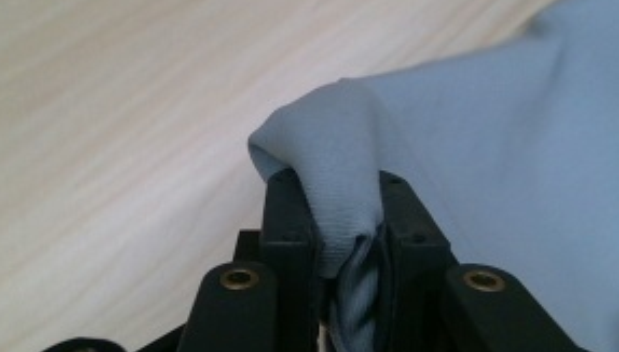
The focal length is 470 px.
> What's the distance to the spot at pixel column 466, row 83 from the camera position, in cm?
It's 25.6 cm away.
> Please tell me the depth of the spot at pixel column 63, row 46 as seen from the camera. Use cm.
It's about 29.5 cm away.
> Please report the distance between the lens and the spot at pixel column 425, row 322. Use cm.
The spot at pixel column 425, row 322 sits about 8.1 cm away.
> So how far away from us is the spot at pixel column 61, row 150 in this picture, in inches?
10.7 in or so.
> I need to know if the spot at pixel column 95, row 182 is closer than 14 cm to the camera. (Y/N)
N.
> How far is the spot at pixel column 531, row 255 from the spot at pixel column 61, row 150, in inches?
Just about 10.5 in.
